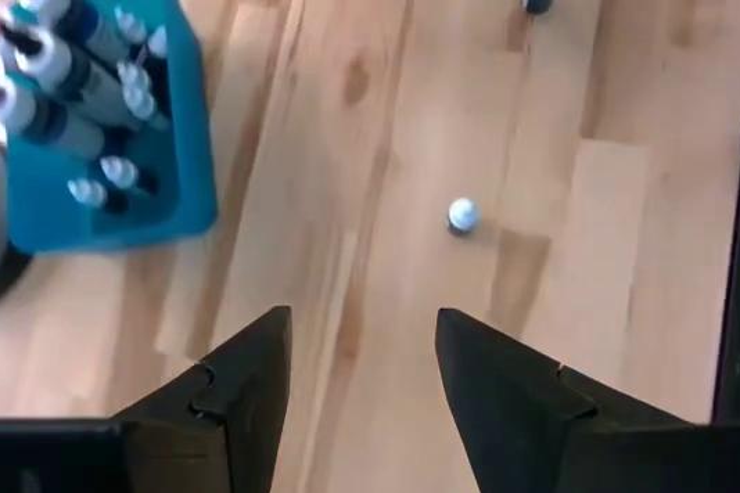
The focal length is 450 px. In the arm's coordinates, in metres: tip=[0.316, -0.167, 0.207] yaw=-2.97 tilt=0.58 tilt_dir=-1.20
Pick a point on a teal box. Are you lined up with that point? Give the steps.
Teal box: at (54, 226)
Going straight down, the gripper lands at: (385, 345)
Error right in the picture ≈ -0.234 m
Error up in the picture ≈ 0.085 m
Picture right, in the arm's axes = (cos(yaw), sin(yaw)) = (cos(-2.97), sin(-2.97)) = (-0.985, -0.171)
Picture up, in the arm's axes = (-sin(yaw), cos(yaw)) = (0.171, -0.985)
Move = error right * picture right + error up * picture up = -0.234 * (-0.985, -0.171) + 0.085 * (0.171, -0.985) = (0.245, -0.044) m
New position = tip + move = (0.316, -0.167) + (0.245, -0.044) = (0.561, -0.211) m
Distance to move = sqrt(0.245^2 + (-0.044)^2) = 0.249 m
Lined up (within 0.02 m)? 0.249 >= 0.02, so no
